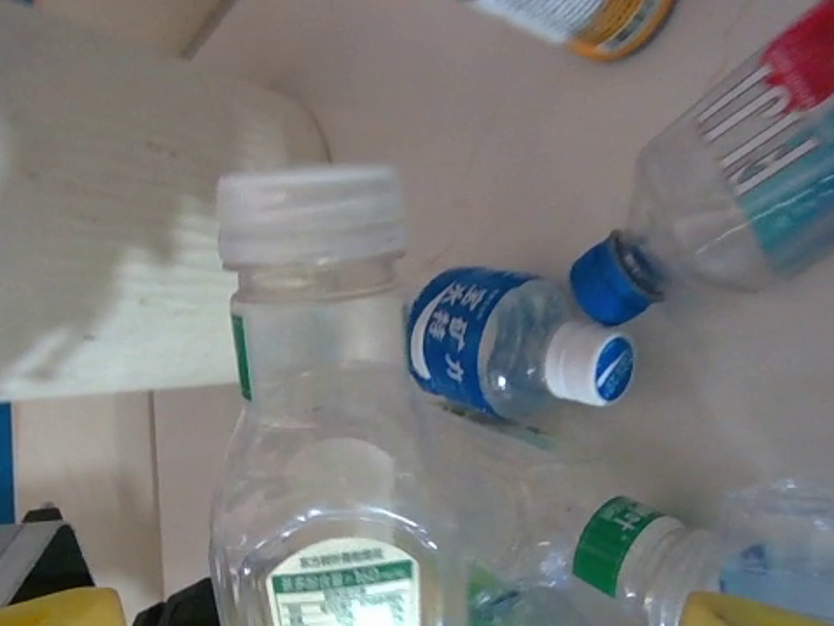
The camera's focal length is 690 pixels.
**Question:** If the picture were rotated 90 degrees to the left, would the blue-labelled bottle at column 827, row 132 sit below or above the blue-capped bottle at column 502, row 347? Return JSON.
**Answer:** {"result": "above"}

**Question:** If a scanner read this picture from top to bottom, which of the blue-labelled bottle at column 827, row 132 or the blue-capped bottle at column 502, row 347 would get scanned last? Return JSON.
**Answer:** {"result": "the blue-capped bottle"}

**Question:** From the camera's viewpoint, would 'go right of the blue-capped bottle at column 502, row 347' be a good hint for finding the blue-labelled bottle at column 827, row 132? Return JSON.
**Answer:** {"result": "yes"}

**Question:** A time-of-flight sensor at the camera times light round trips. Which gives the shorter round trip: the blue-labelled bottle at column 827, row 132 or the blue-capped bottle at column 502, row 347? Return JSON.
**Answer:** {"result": "the blue-labelled bottle"}

